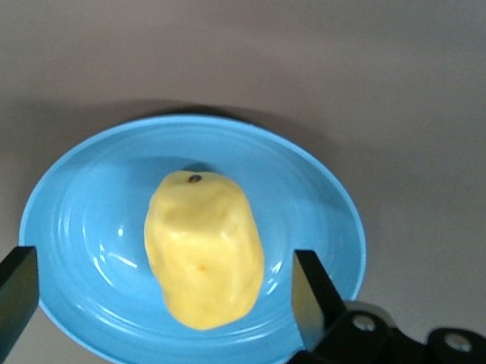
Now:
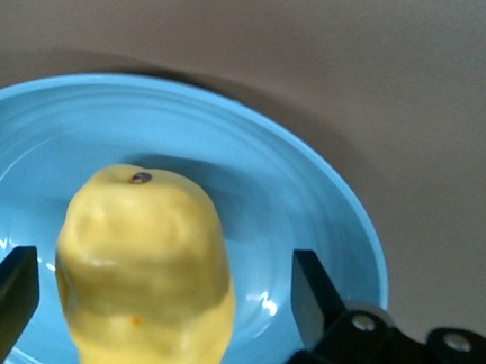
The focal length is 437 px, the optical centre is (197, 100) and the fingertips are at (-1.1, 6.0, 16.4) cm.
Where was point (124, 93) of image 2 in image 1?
[175, 125]
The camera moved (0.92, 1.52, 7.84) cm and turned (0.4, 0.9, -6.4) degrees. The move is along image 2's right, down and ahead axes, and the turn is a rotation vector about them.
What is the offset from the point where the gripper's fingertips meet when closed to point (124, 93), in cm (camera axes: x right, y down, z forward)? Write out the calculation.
Match in image 1: (175, 125)
Lens distortion: small
Without the rotation = (175, 125) rotated by (-0.4, -0.9, 6.4) degrees = (165, 125)
Shift in x = 165 − 124 = 41 px
Pixels from centre = 165 − 197 = -32 px
Depth = (focal length × move right − pixels from centre × move ahead) / shift = (437 × 0.92 − (-32) × 7.84) / 41 = (402.04 − (-250.88)) / 41 = 652.92 / 41 = 15.9 cm
Right of the camera = (x − centre x) × depth / focal length = (124 − 197) × 15.9 / 437 = -2.7 cm
Down from the camera = (y − centre y) × depth / focal length = (93 − 100) × 15.9 / 437 = -0.3 cm
From the fingertips = (right, down, depth) − fingertips = (-2.7, -0.3, 15.9) − (-1.1, 6.0, 16.4) = (-1.6, -6.3, -0.5) cm
Would closing now pinch that exact spot? no
